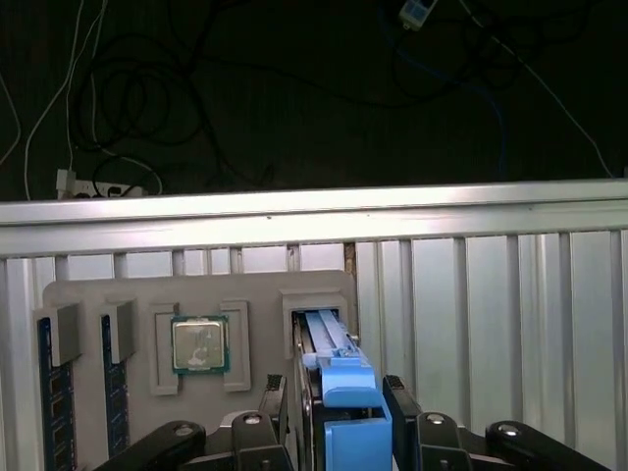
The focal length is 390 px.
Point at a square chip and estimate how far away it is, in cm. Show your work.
Location: (201, 343)
Opposite edges: (171, 345), (228, 343)
Span in pixels = sqrt((228 - 171)^2 + (345 - 343)^2) = 57 px
Physical span ≈ 3.6 cm
Distance = focal length * physical span / span in pixels = 390 * 3.6 / 57 = 24.6 cm
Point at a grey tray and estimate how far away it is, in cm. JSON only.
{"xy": [256, 288], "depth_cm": 26.3}
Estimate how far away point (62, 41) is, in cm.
108.1
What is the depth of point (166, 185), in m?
1.091
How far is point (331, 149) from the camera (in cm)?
111.1
